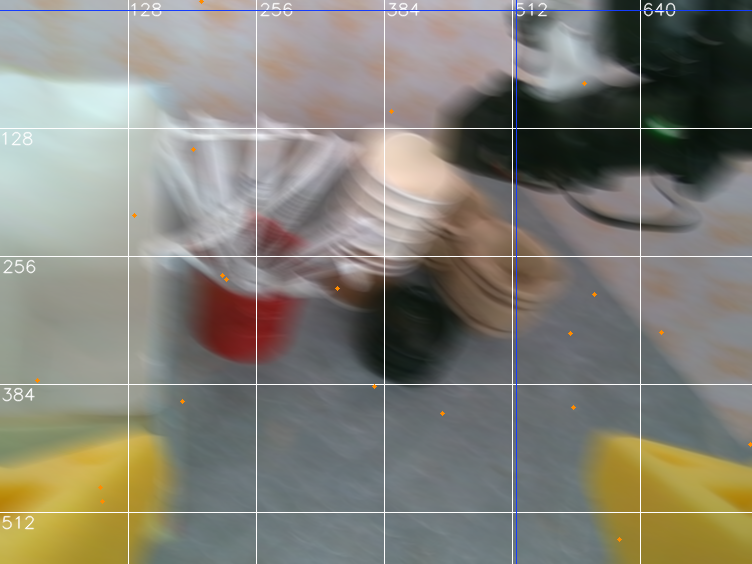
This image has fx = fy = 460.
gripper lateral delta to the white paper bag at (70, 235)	Left: 0.23 m.
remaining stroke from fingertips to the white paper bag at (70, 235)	0.25 m.
